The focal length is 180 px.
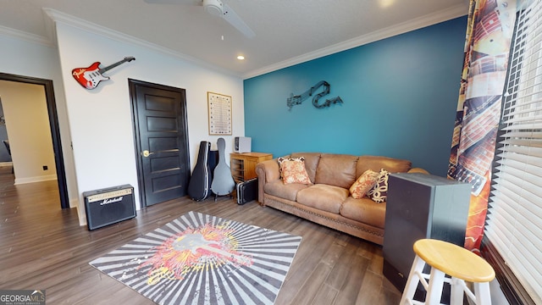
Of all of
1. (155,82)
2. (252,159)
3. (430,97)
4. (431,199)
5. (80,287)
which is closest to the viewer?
(431,199)

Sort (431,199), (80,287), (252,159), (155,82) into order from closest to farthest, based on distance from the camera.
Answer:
(431,199) → (80,287) → (155,82) → (252,159)

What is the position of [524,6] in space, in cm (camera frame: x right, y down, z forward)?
(154, -89, 108)

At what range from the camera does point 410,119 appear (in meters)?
2.29

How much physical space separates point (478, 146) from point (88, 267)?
127 inches

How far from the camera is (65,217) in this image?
2.51m

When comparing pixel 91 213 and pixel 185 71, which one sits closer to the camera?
pixel 91 213

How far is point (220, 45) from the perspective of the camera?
268cm

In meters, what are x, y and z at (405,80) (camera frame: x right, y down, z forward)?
(1.73, -0.93, 2.29)

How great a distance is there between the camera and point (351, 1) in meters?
1.80

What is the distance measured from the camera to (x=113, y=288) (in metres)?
1.39

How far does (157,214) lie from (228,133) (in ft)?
6.65

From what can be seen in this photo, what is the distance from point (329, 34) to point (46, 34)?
3746 millimetres

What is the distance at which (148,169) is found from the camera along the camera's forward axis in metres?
2.86

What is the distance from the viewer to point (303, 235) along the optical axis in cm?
212

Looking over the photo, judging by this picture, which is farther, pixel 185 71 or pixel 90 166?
pixel 185 71

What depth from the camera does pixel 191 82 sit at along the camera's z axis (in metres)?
3.27

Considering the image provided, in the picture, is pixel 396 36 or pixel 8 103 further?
pixel 8 103

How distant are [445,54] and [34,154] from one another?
813 centimetres

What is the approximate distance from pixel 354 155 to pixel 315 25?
6.08 feet

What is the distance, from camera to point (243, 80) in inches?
163

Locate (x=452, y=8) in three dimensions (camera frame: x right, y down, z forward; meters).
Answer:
(1.95, -1.54, 1.91)

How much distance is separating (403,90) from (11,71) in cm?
506
